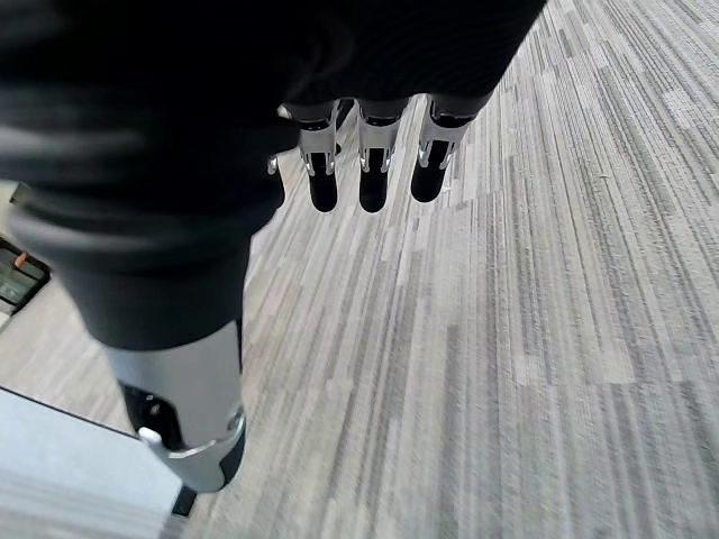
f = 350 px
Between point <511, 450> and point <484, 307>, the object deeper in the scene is point <484, 307>.
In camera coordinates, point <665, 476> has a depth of 36.5 cm.
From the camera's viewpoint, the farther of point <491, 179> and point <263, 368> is point <263, 368>.
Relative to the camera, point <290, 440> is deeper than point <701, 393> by 34.7 cm.
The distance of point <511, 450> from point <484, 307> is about 24.4 cm.
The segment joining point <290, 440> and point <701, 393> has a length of 64.1 cm.
